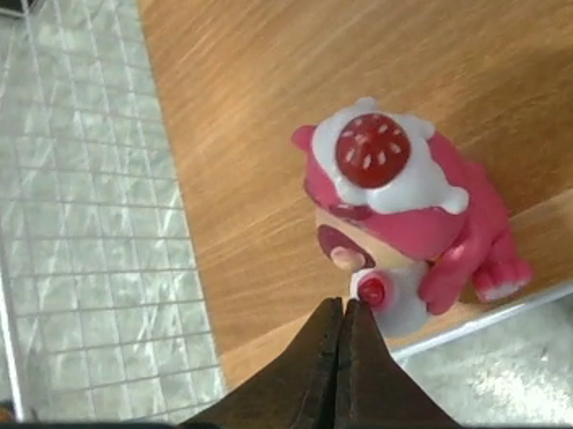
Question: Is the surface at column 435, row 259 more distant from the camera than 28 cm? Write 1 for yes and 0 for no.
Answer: 0

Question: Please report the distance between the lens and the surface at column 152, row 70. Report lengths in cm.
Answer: 28.2

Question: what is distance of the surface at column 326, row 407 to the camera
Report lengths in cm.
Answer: 8.6

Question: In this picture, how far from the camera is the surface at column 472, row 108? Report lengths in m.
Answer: 0.164

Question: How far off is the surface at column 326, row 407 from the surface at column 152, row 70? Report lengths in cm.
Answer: 22.4

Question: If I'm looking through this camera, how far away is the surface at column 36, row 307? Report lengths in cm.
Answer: 40.0

